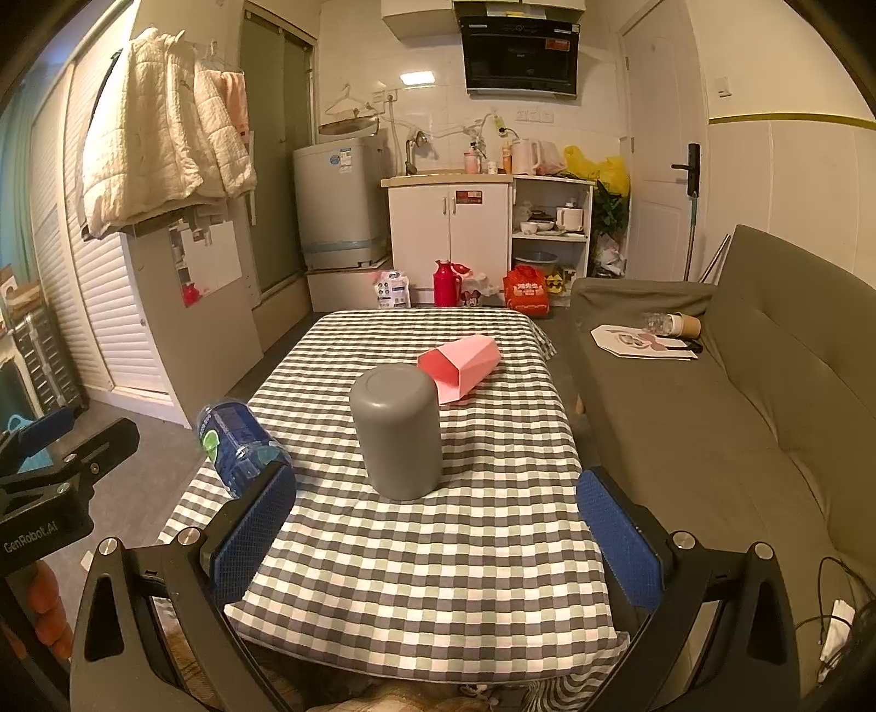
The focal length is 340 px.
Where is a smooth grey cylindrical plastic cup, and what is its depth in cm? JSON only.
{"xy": [396, 433], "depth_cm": 23.8}
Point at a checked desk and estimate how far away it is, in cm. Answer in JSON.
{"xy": [438, 559], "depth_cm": 22.5}
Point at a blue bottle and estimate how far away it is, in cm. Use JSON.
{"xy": [238, 447], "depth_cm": 24.0}
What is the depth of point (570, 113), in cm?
166.0
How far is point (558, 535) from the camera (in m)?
0.231
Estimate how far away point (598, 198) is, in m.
1.710
